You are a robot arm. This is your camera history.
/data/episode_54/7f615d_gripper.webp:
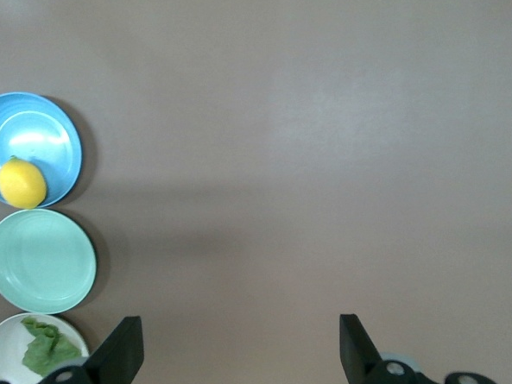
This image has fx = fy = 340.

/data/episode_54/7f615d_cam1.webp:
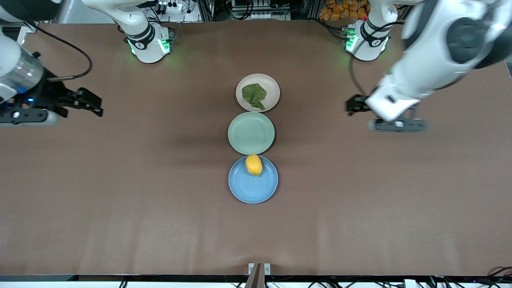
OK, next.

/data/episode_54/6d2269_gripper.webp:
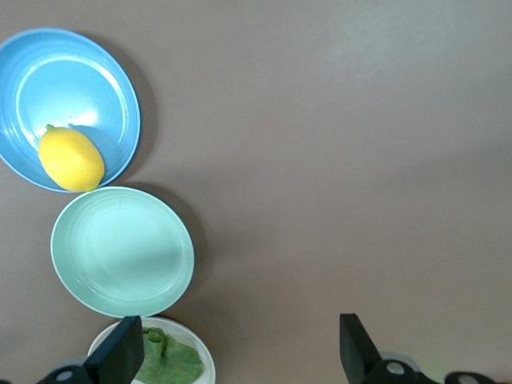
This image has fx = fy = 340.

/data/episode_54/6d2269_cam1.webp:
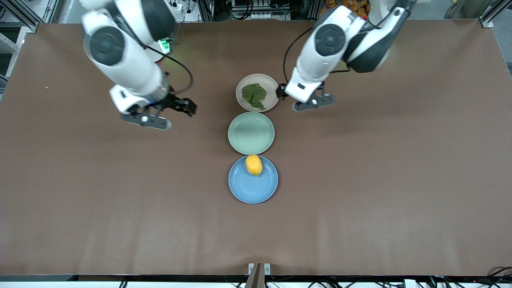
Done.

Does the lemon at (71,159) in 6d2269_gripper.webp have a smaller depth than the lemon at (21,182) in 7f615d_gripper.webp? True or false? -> True.
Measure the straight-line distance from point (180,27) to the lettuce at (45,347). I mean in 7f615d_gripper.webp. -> 62.7 centimetres.
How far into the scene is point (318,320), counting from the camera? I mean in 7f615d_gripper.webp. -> 61.2 centimetres.
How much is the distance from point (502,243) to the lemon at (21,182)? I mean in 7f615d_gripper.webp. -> 82.6 centimetres.
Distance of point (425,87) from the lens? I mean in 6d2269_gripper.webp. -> 42.3 centimetres.
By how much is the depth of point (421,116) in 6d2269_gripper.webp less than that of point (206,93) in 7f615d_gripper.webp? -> 14.1 centimetres.
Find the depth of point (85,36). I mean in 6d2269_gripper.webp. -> 42.4 centimetres.
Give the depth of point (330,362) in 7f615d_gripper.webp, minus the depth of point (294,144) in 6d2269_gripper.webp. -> 17.5 centimetres.
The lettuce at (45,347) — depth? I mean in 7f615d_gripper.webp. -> 62.1 centimetres.
